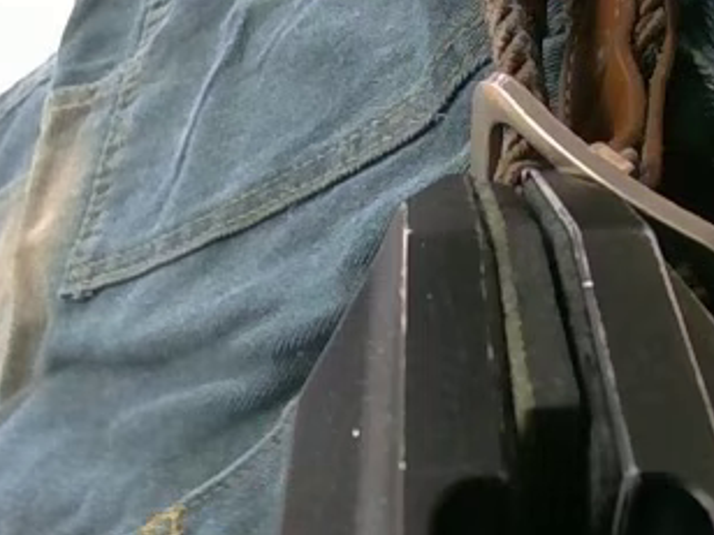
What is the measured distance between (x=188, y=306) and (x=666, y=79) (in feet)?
0.54

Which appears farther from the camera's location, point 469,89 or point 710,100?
point 469,89

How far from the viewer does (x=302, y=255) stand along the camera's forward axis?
223 millimetres

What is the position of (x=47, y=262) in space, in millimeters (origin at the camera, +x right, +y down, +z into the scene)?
(-114, -3, 344)

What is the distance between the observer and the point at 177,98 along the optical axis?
0.32 metres

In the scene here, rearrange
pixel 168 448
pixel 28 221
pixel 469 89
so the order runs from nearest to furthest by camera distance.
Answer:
pixel 469 89, pixel 168 448, pixel 28 221

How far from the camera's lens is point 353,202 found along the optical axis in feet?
0.71

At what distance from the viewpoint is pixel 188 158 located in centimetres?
29.1

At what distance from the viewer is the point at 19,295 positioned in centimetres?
35.4

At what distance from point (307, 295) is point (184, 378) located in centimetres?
4.9

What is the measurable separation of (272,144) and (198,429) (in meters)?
0.08

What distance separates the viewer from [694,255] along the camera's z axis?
9.4 centimetres

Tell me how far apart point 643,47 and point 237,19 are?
20.5 centimetres

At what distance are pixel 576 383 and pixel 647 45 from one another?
0.241 ft

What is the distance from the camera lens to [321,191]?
0.749ft

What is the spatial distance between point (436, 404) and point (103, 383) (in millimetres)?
231

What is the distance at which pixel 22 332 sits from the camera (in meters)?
0.34

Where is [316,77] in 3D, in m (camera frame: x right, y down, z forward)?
(-0.012, -0.053, 0.251)

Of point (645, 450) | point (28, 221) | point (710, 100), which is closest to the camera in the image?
point (645, 450)

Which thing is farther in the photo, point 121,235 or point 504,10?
point 121,235

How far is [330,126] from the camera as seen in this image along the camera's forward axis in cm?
23.6

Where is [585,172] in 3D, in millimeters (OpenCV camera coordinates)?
(26, -11, 102)

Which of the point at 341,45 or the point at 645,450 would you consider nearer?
the point at 645,450
